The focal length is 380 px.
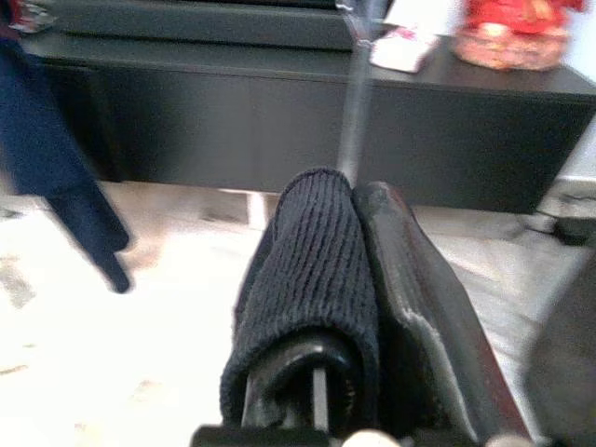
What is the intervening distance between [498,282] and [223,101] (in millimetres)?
939

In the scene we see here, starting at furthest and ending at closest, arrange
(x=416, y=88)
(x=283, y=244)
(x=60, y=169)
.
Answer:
(x=416, y=88), (x=60, y=169), (x=283, y=244)

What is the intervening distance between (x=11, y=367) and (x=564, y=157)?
1407 mm

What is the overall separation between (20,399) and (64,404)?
97 millimetres

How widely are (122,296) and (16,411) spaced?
0.32 meters

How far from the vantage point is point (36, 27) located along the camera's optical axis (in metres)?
0.97

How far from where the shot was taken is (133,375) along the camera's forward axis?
2.834 feet

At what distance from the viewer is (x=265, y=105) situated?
2.871 feet

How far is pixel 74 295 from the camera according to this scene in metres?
1.02

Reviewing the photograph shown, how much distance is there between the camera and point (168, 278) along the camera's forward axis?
1.08 m

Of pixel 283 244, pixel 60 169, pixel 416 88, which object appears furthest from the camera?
pixel 416 88

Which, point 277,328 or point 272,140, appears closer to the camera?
point 277,328

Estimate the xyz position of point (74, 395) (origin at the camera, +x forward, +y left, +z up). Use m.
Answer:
(0.826, 0.498, -0.391)

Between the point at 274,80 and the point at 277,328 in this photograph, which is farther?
the point at 274,80

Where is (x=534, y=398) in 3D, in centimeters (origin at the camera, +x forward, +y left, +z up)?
(82.9, -52.1, -39.7)

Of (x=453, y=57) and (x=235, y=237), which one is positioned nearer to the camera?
(x=453, y=57)

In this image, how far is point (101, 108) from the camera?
2.994ft

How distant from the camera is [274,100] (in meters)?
0.86

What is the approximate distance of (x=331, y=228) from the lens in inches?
2.61

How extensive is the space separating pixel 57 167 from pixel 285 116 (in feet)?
1.59

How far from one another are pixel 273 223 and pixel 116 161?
107.2cm

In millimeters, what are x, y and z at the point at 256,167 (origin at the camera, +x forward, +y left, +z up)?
(991, 113, 138)

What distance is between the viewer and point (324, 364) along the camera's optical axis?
0.227 ft
